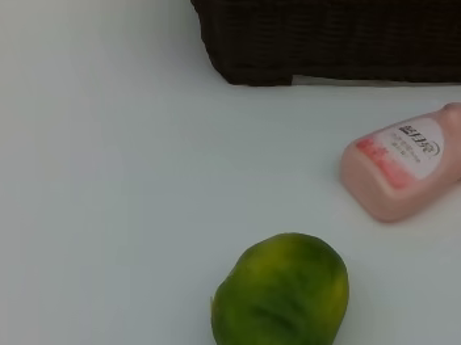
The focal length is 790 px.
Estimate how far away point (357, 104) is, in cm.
50.9
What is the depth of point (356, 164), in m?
0.444
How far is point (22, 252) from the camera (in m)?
0.426
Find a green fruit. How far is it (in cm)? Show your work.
Pixel: (281, 307)
Opposite edges: (222, 282), (338, 330)
Apparent span = sqrt((338 - 222)^2 + (330 - 282)^2) = 126 px
Real span ≈ 5.9 cm
Distance from the camera = focal length * real span / apparent span = 790 * 5.9 / 126 = 37.0 cm
